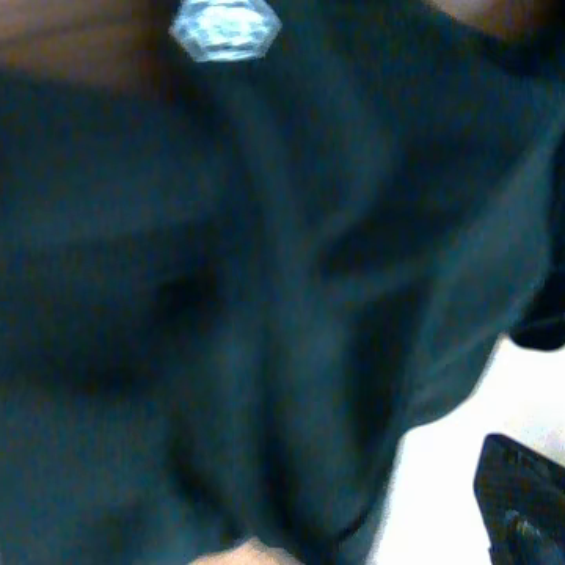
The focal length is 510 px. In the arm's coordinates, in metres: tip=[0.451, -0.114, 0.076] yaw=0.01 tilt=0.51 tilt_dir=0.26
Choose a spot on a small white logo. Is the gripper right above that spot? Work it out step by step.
Small white logo: pixel (226, 30)
Spot straight below the gripper: (110, 316)
Error right in the image ~ 0.039 m
Error up in the image ~ 0.085 m
Image right, in the arm's axes = (cos(yaw), sin(yaw)) = (cos(0.01), sin(0.01)) = (1.000, 0.010)
Image up, in the arm's axes = (-sin(yaw), cos(yaw)) = (-0.010, 1.000)
Move = error right * image right + error up * image up = 0.039 * (1.000, 0.010) + 0.085 * (-0.010, 1.000) = (0.038, 0.085) m
Goal = tip + move = (0.451, -0.114) + (0.038, 0.085) = (0.489, -0.029) m
Length of the move = sqrt(0.038**2 + 0.085**2) = 0.093 m
Lined up (within 0.02 m)? 0.093 >= 0.02, so no
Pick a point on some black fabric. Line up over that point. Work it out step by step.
Black fabric: pixel (248, 259)
Spot straight below the gripper: (110, 316)
Error right in the image ~ 0.044 m
Error up in the image ~ 0.016 m
Image right, in the arm's axes = (cos(yaw), sin(yaw)) = (cos(0.01), sin(0.01)) = (1.000, 0.010)
Image up, in the arm's axes = (-sin(yaw), cos(yaw)) = (-0.010, 1.000)
Move = error right * image right + error up * image up = 0.044 * (1.000, 0.010) + 0.016 * (-0.010, 1.000) = (0.044, 0.016) m
Goal = tip + move = (0.451, -0.114) + (0.044, 0.016) = (0.495, -0.098) m
Length of the move = sqrt(0.044**2 + 0.016**2) = 0.047 m
Lined up to begin with (within 0.02 m)? 0.047 >= 0.02, so no
